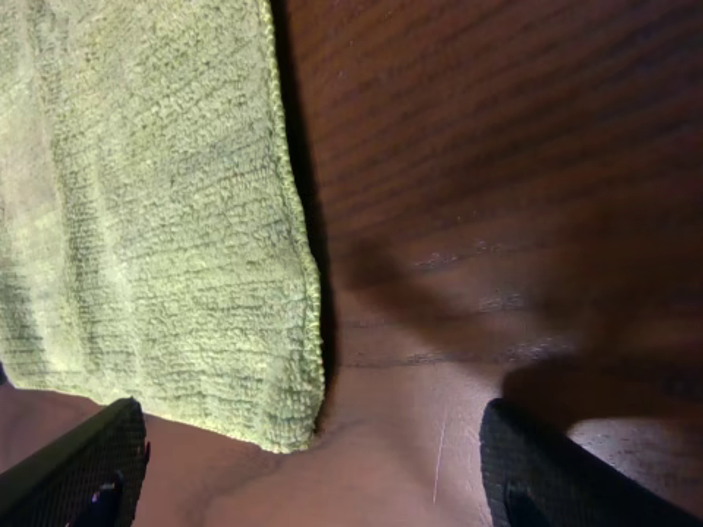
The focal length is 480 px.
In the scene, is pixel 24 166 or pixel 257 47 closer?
pixel 257 47

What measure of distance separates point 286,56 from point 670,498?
0.120m

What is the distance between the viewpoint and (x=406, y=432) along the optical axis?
0.113 metres

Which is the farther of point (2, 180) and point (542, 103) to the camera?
point (2, 180)

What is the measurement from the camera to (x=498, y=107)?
0.090 metres

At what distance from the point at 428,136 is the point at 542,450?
0.061 metres

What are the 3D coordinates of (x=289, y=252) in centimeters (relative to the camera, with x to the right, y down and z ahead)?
(-1.6, -0.3, 12.3)

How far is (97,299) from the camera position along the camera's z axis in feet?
0.637

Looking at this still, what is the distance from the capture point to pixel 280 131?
11.9 centimetres

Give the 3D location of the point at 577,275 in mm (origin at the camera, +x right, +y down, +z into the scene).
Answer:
(39, 2, 86)

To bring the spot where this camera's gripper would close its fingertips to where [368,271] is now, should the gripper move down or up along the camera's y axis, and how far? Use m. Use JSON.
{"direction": "up", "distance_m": 0.033}

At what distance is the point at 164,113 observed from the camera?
0.152 m

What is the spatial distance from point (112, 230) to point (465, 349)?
14.6 centimetres

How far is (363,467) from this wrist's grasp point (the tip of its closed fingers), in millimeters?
36

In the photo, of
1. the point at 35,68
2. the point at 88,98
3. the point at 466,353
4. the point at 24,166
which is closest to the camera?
the point at 466,353

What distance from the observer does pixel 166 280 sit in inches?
6.28

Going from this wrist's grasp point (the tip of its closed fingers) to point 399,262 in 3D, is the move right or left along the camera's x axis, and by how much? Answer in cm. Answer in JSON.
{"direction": "right", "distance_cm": 1.9}

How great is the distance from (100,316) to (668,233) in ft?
0.652

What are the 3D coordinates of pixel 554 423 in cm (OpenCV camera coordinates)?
(3.7, 3.0, 9.2)

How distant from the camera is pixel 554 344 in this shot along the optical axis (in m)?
0.090

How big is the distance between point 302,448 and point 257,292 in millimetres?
45

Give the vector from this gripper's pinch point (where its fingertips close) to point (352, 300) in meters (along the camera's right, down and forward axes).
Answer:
(0.009, -0.025, 0.023)

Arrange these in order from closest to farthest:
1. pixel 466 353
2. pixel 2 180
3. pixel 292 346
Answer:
pixel 466 353 → pixel 292 346 → pixel 2 180

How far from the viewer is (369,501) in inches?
4.88

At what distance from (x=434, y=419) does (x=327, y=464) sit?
4.0 centimetres

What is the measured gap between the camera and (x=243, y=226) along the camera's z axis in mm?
131

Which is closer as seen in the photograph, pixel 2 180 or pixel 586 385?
pixel 586 385
